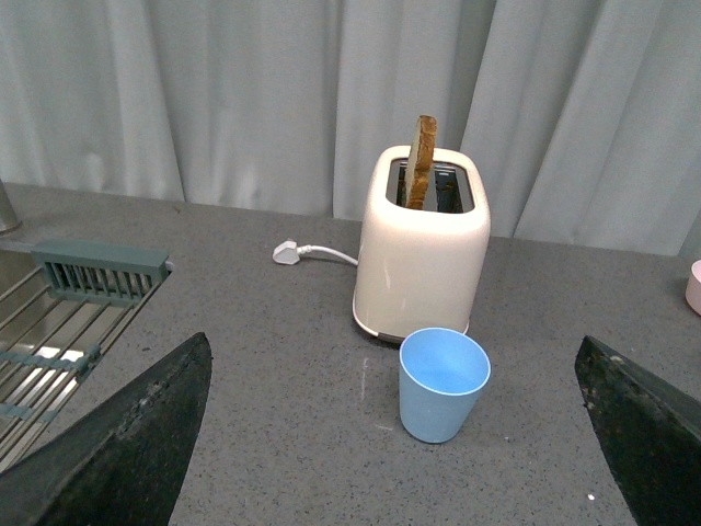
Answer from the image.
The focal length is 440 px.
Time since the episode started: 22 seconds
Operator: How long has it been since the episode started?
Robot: It has been 22 seconds since the episode started.
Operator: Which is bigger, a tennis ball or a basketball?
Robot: A basketball
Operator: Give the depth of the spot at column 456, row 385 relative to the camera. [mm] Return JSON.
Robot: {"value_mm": 417}
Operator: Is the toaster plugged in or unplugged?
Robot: It is unplugged, with its plug lying on the counter.
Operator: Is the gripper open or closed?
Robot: The gripper is open.
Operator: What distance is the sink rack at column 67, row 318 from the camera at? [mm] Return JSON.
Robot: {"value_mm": 595}
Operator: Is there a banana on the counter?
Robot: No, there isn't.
